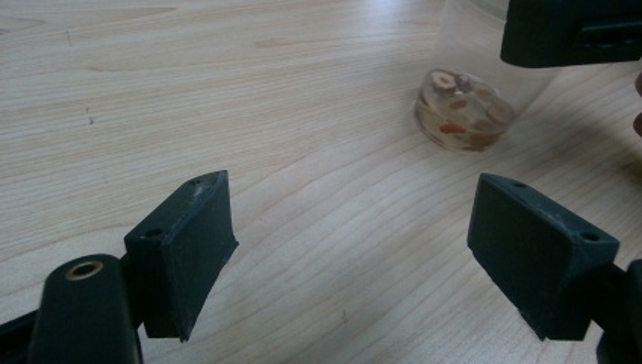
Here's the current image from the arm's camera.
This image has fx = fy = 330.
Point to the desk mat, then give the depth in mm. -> Not visible
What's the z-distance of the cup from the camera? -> 165 mm
